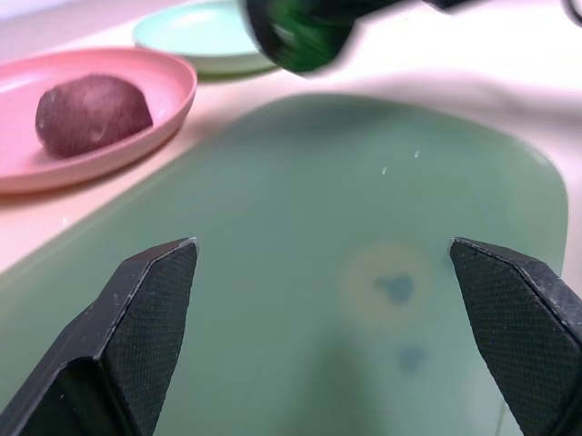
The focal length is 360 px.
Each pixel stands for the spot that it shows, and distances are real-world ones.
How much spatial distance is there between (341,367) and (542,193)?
15.0 cm

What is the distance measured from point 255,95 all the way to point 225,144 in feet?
0.257

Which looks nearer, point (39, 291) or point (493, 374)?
point (493, 374)

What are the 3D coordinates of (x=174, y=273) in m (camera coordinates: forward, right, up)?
(0.086, -0.028, -0.013)

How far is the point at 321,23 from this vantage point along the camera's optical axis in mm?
171

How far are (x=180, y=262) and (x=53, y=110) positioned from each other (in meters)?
0.175

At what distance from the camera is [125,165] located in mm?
240

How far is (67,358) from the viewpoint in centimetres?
5.6

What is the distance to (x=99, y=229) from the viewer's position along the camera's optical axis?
19.2 centimetres

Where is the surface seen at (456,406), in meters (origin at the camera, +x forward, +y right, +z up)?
(0.118, 0.055, -0.062)

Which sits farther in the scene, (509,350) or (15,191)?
(15,191)

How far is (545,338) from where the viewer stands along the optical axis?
0.064 metres

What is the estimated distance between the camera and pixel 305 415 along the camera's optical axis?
118mm

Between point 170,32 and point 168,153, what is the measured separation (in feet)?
0.807

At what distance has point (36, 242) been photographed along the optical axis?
18.8 centimetres

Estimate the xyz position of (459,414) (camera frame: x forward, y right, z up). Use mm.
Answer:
(116, 55, -64)

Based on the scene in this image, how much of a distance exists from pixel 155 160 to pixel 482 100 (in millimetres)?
247

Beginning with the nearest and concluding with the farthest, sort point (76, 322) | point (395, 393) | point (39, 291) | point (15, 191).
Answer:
point (76, 322) < point (395, 393) < point (39, 291) < point (15, 191)

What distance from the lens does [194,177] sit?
0.728 feet

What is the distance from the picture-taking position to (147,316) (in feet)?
0.232

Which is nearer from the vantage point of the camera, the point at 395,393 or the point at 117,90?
the point at 395,393

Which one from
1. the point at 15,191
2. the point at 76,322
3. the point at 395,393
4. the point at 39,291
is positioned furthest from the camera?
the point at 15,191

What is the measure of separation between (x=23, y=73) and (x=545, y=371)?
41.3cm
